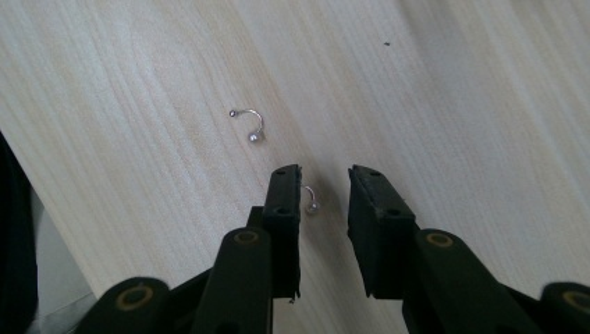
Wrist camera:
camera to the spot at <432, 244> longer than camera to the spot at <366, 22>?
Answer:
nope
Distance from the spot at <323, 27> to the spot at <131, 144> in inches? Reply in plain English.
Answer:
The distance from the spot at <131, 144> to the spot at <323, 27> is 3.4 in.
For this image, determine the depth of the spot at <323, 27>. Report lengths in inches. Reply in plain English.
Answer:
The camera sees the spot at <323, 27> at a depth of 4.5 in.
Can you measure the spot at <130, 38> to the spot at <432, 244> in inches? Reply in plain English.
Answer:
Going straight from the spot at <130, 38> to the spot at <432, 244> covers 4.9 in.
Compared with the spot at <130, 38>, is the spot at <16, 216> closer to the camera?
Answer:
nope
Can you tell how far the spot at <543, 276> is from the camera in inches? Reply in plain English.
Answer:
The camera sees the spot at <543, 276> at a depth of 4.7 in.
